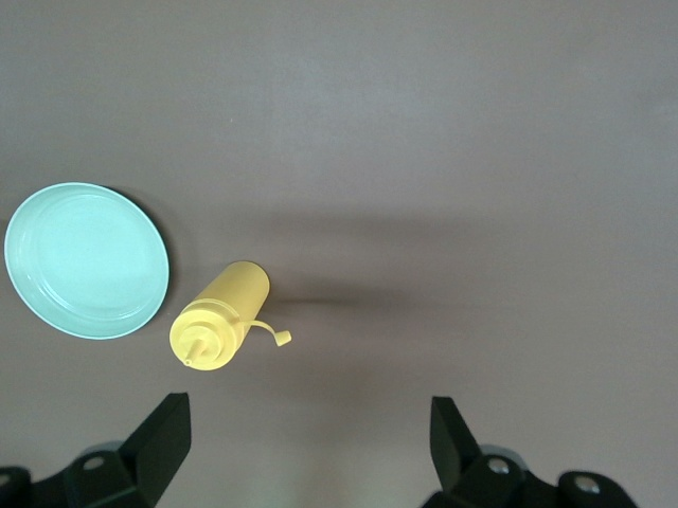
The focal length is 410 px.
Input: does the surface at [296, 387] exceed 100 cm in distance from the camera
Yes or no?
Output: no
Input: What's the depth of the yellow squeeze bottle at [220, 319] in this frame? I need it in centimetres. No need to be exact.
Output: 36 cm
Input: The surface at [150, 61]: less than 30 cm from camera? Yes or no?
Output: no
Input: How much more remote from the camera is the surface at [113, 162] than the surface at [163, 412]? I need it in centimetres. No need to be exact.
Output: 36 cm
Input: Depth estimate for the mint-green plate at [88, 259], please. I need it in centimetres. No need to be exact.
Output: 52 cm
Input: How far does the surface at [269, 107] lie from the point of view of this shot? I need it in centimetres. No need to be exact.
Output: 47 cm
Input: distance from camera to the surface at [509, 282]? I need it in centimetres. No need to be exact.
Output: 53 cm
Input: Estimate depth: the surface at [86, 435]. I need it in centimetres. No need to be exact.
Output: 59 cm
